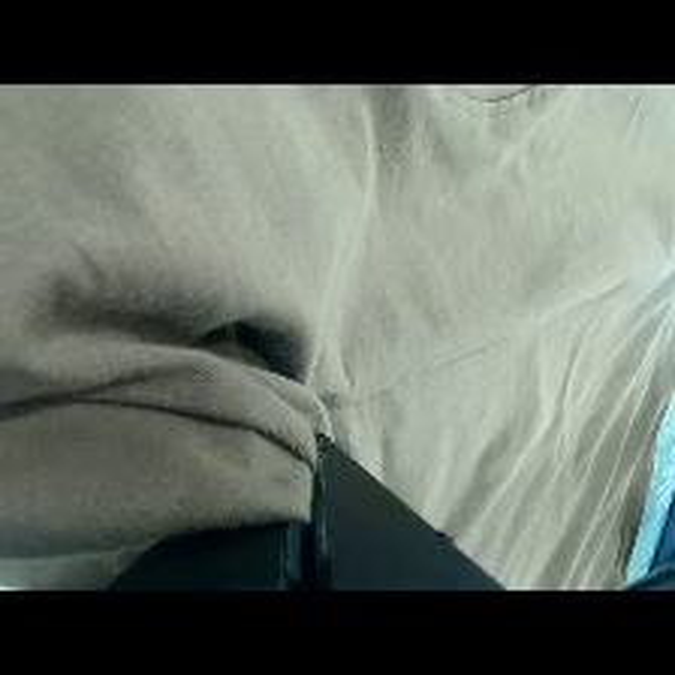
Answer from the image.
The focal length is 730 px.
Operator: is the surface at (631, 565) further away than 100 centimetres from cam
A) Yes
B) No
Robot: B
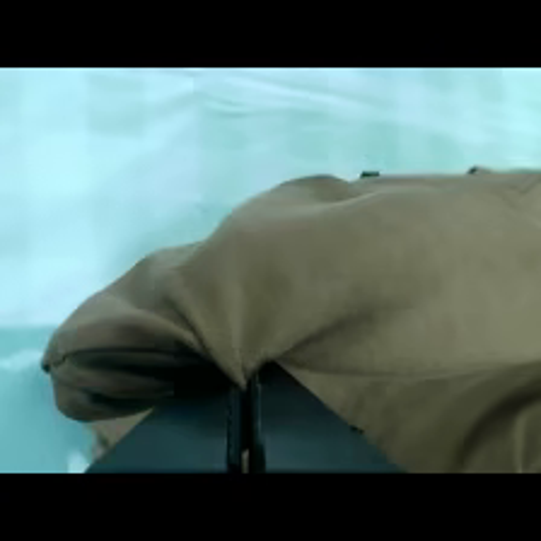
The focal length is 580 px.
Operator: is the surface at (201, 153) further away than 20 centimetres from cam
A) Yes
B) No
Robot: A
